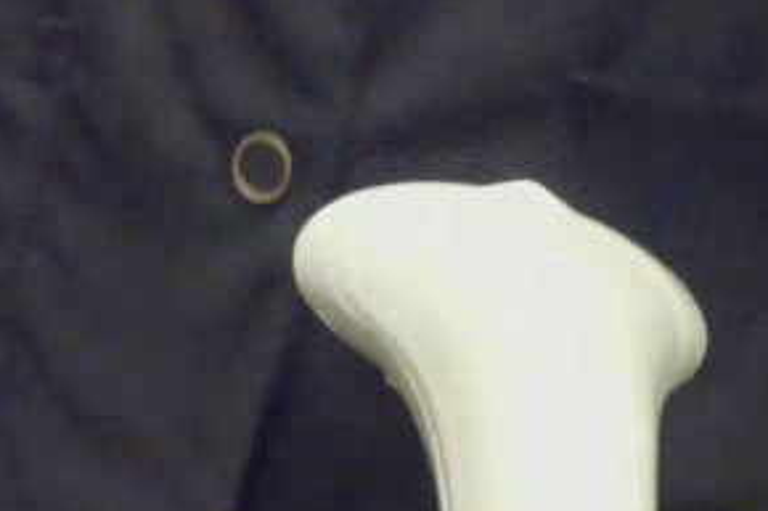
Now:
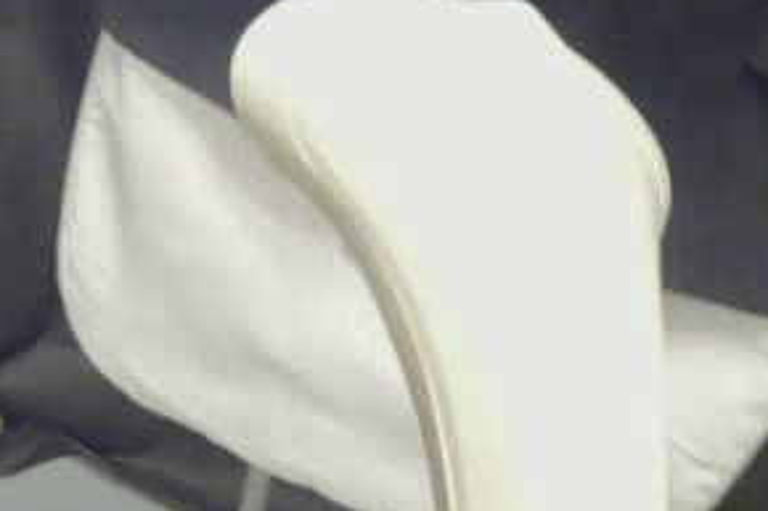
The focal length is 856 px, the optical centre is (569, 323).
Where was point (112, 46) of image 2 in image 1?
out of view
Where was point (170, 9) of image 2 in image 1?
out of view
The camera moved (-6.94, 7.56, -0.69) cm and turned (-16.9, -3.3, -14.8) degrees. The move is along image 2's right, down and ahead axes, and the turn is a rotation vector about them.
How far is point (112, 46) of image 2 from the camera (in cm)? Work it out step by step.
Same point in image 1: out of view, so can't triangulate
Depth ≈ 28.9 cm
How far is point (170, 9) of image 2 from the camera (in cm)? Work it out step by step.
Same point in image 1: out of view, so can't triangulate
Depth ≈ 27.6 cm
